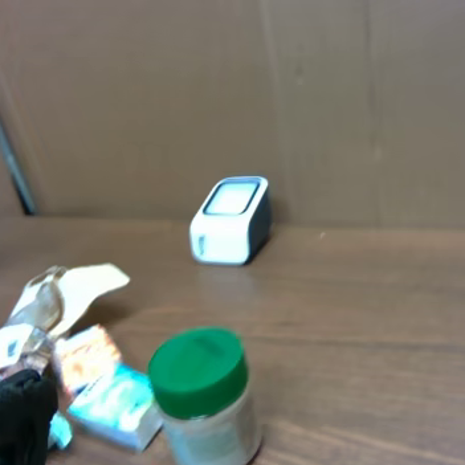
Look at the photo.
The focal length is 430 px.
(1) Camera-to-bottle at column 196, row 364 range? (Unit: m) Round it. Digits only.
Solution: 0.28
(2) How far left or right should I steer the arm to line up with the bottle? (Unit: m) Round it.
Solution: left by 0.05
